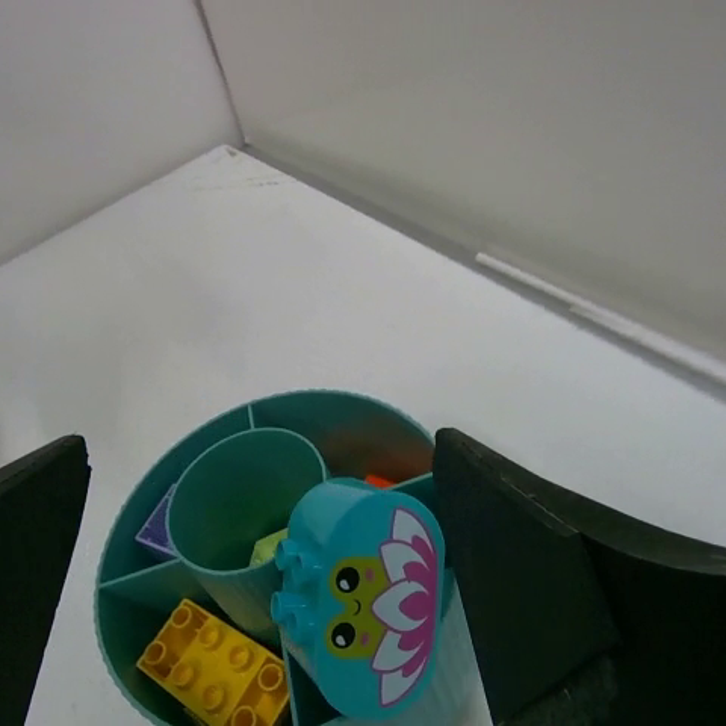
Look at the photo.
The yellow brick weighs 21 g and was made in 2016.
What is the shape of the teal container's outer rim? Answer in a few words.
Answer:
Round
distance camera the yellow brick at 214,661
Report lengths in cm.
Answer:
About 22.2 cm.
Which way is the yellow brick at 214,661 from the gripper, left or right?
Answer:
Pretty sure it's left.
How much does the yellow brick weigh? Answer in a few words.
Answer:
21 g
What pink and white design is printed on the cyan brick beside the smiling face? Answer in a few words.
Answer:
A flower with petals
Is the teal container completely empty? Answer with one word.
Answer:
No
